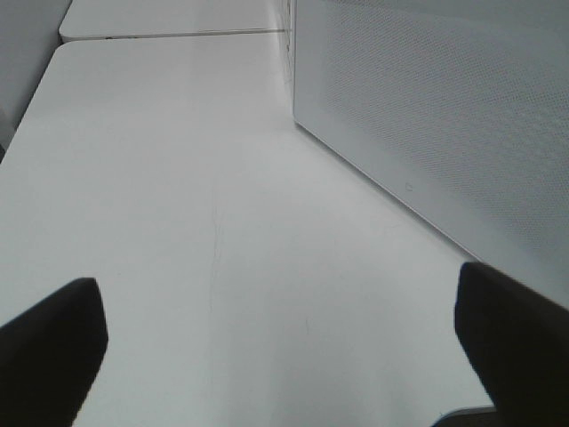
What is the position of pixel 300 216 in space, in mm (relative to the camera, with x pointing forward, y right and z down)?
(455, 19, 23)

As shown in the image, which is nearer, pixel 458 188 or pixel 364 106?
pixel 458 188

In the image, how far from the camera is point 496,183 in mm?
347

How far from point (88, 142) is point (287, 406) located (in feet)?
1.266

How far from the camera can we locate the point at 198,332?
37.5 centimetres

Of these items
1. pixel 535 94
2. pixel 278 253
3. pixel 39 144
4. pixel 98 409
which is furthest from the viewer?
pixel 39 144

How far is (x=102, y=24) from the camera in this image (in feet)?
2.384

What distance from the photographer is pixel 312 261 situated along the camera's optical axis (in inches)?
16.48

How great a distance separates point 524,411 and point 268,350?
28.9 cm

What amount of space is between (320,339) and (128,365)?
0.518 ft

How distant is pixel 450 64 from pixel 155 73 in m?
0.438

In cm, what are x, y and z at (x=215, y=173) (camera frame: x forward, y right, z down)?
(49.9, -7.6, -2.3)

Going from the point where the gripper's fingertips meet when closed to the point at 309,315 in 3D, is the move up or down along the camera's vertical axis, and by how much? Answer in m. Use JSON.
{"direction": "down", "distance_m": 0.074}

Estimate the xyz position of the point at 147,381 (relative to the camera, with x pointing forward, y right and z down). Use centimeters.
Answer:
(35.0, -10.7, 14.8)

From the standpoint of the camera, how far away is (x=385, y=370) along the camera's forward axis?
351mm

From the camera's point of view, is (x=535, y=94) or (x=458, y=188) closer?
(x=535, y=94)

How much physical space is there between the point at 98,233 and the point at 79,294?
36.7cm

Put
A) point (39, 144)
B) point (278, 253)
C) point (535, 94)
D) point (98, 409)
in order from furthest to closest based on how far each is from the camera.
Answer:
point (39, 144) > point (278, 253) > point (98, 409) > point (535, 94)

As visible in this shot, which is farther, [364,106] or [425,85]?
[364,106]

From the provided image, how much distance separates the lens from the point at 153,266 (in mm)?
419

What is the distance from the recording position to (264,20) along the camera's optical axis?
726mm

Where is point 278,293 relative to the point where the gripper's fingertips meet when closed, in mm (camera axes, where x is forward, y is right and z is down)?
(277, -4, 58)

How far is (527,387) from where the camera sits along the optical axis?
9.2cm

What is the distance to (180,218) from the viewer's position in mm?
457

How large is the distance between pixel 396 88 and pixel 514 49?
0.355ft

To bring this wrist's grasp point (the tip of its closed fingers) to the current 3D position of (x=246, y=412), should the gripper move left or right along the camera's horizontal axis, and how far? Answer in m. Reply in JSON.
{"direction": "left", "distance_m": 0.027}

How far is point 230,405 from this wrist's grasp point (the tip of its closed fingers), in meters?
0.254
